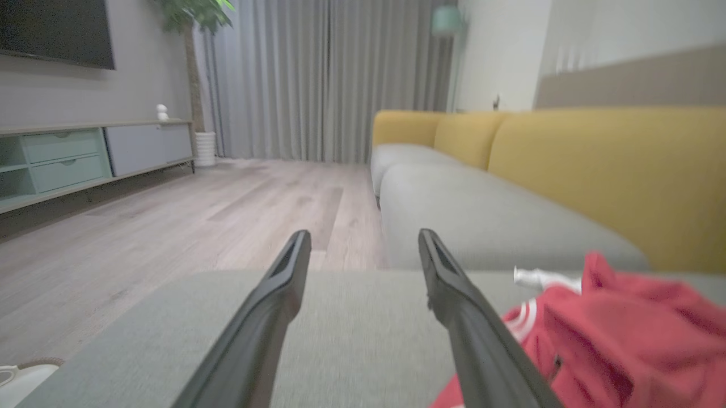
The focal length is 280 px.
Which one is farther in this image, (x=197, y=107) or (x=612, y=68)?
(x=197, y=107)

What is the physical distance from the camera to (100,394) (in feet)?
0.703

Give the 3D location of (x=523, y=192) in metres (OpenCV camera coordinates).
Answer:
(0.592, -0.090, 1.015)

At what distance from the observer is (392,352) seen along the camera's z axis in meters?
0.264

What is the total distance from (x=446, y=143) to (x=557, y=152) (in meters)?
1.283

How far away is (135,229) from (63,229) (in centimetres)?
35.7

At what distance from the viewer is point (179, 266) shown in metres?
1.063

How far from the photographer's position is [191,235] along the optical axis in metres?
1.328

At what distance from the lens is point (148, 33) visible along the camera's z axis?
7.445 ft

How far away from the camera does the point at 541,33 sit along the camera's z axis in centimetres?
155.4

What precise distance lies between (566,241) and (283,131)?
10.941 ft

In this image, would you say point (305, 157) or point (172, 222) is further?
point (305, 157)

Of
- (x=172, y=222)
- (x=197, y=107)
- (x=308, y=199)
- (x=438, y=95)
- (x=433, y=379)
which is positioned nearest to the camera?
(x=433, y=379)

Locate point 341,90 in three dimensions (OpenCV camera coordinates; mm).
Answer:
(-249, -1494, 3272)

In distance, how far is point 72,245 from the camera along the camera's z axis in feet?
3.829

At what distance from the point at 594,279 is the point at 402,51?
3.434 m

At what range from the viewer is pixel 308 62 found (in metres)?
3.166

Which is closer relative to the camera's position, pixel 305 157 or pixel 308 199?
pixel 308 199

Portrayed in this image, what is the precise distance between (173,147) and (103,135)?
2.079ft

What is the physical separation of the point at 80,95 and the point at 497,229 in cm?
256.2

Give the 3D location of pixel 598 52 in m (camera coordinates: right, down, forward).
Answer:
(1.309, -0.911, 1.466)

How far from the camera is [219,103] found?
3273mm

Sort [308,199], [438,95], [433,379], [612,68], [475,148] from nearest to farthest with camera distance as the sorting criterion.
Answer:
[433,379]
[612,68]
[475,148]
[308,199]
[438,95]
